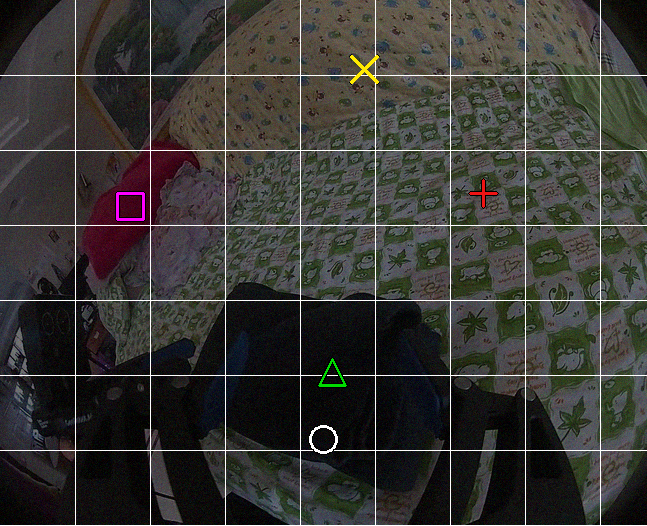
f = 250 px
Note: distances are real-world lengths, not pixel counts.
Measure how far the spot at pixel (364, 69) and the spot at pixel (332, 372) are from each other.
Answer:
Estimated: 56.6 cm.
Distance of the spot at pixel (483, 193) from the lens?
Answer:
The camera is 25.3 cm from the spot at pixel (483, 193).
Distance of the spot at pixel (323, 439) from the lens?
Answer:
Maybe 12.0 cm.
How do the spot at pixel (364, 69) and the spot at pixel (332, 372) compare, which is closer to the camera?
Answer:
The spot at pixel (332, 372), I think.
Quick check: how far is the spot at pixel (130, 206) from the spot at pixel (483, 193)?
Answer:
It's about 84.4 cm.
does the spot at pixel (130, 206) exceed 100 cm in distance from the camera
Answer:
no
